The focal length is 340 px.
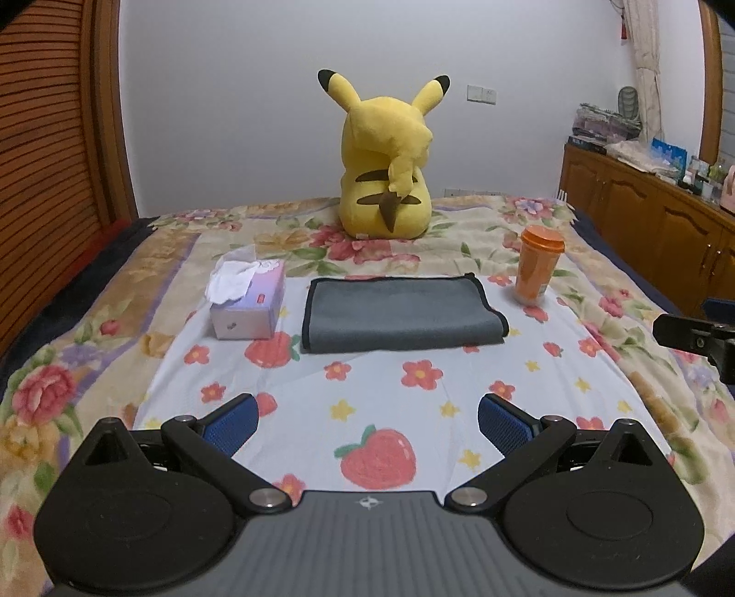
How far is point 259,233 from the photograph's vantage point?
2.895 feet

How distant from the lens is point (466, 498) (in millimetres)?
59

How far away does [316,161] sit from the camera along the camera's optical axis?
1641 mm

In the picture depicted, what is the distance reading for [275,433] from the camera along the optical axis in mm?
354

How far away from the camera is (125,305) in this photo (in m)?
0.539

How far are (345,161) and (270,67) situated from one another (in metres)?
1.059

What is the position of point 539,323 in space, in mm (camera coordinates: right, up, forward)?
(290, -9, 542)

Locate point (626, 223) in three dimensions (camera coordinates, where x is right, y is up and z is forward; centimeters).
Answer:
(125.2, 46.4, 128.3)

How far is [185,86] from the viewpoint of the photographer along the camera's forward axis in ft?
4.182

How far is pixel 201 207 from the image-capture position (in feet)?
5.570

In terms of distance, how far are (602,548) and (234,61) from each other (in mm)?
1941

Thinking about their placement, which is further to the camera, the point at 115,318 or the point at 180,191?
the point at 180,191

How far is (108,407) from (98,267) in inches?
17.18

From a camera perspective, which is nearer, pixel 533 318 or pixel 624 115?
pixel 533 318

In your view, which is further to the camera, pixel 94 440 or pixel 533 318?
pixel 533 318

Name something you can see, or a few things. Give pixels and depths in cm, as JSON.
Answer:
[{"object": "bed", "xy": [597, 368], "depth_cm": 44.4}, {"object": "grey towel", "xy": [403, 315], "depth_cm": 52.2}, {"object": "tissue box", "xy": [248, 306], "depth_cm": 45.8}, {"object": "orange cup", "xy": [538, 267], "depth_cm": 53.5}]

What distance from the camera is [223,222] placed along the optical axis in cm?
92.1

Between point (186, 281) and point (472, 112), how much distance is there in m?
1.669
